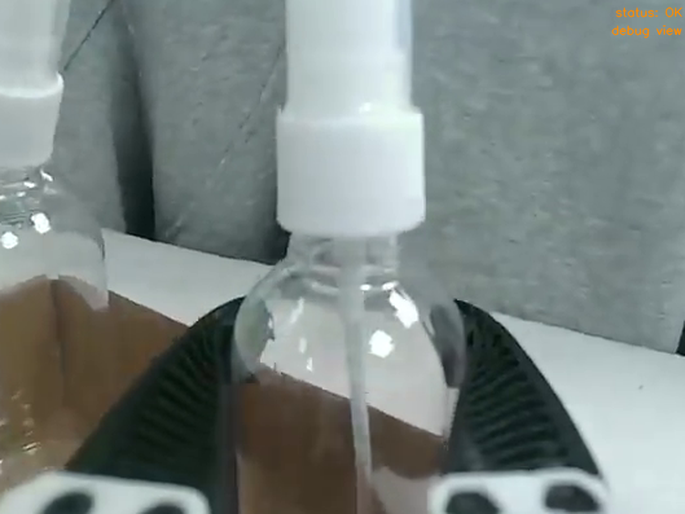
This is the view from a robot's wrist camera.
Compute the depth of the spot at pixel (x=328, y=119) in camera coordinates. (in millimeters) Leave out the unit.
97
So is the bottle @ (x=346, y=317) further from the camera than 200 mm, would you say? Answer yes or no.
no
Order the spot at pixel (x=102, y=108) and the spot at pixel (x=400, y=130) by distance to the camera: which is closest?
spot at pixel (x=400, y=130)
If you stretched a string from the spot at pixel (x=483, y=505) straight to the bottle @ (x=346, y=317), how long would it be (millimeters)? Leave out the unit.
43
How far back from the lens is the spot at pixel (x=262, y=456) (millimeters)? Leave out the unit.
117
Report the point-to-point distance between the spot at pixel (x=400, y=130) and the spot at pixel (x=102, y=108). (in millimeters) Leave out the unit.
334
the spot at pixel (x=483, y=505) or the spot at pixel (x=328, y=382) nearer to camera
spot at pixel (x=483, y=505)
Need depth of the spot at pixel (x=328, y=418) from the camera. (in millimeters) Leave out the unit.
113
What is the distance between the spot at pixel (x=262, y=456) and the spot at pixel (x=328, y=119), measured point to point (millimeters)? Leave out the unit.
67
